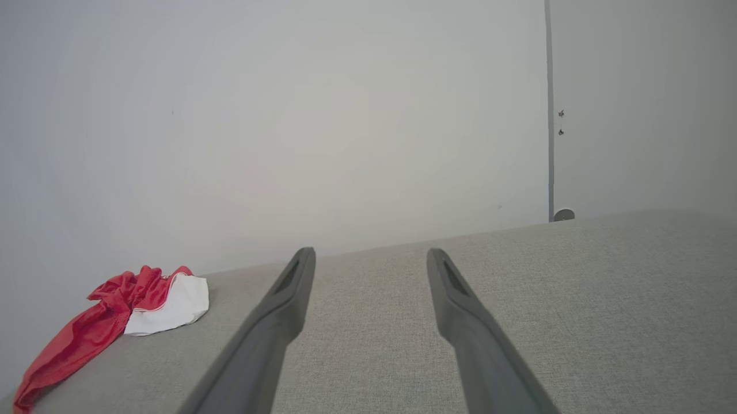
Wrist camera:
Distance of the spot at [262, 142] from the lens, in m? 0.630 metres
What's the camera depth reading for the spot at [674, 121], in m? 0.540 metres
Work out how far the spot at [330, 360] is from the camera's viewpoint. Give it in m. 0.284 metres
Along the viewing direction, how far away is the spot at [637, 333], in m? 0.228 metres
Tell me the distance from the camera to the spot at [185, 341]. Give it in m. 0.380 metres
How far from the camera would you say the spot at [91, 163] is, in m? 0.714 metres
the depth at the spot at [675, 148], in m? 0.558 metres
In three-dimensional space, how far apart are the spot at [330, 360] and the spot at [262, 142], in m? 0.497 metres
